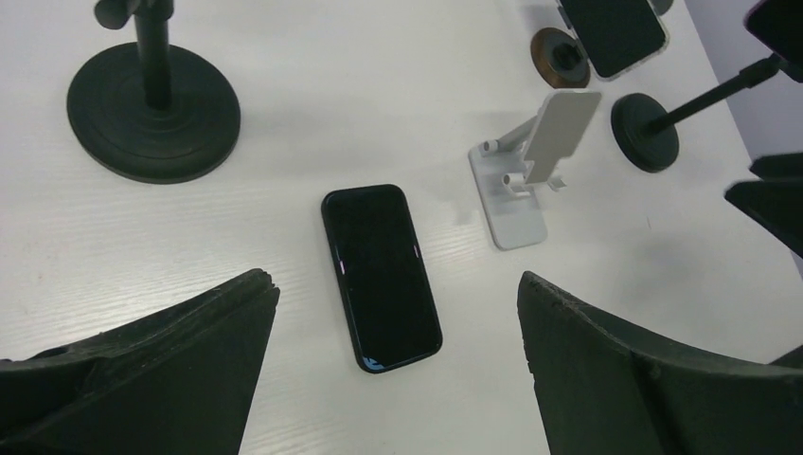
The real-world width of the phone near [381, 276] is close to 8 centimetres.
